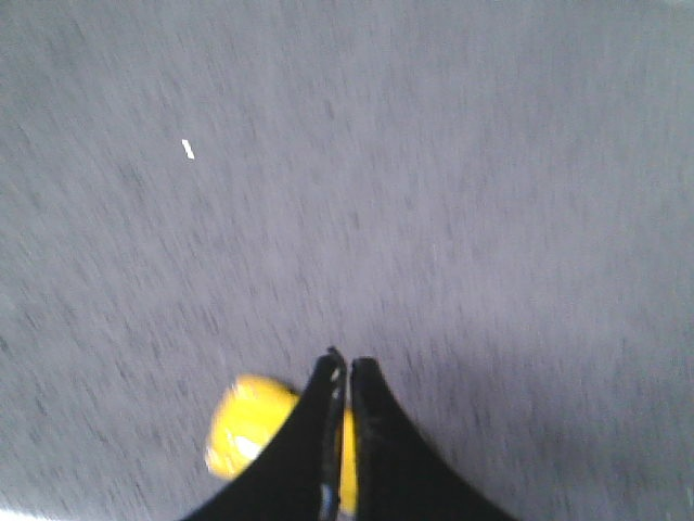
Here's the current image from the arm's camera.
Query: Could you estimate how far the surface at (x=515, y=26) is from the camera?
Result: 16.3 inches
Query: Distance from camera to the surface at (x=18, y=21) minus distance to the surface at (x=630, y=401): what is it?
Result: 2.1 inches
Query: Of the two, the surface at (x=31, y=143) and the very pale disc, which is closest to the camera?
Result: Not in this picture
Query: At which pixel can you see the blurred beetle, and how far away, in inches?
Result: (x=248, y=423), 9.8 inches
